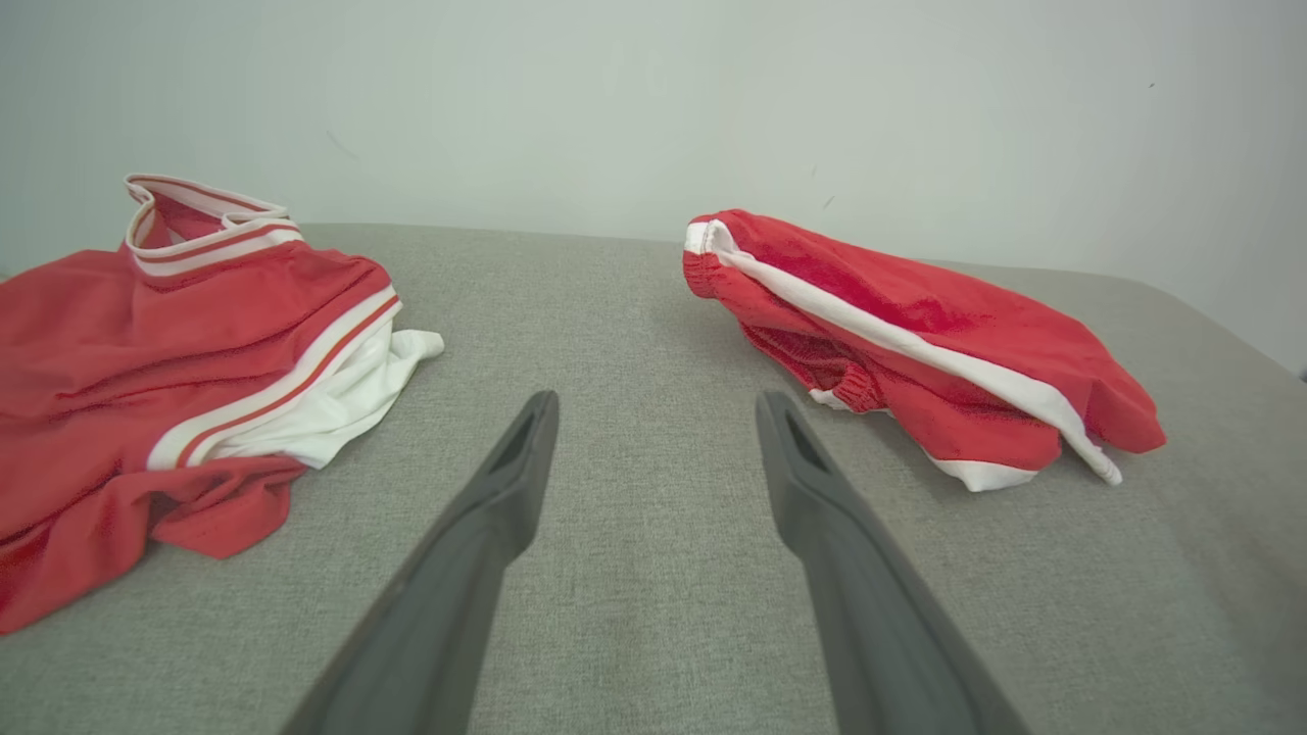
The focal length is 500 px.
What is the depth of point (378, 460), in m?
0.230
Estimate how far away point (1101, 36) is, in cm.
53.8
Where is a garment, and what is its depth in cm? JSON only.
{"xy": [905, 340], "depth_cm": 25.4}
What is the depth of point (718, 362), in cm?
30.7
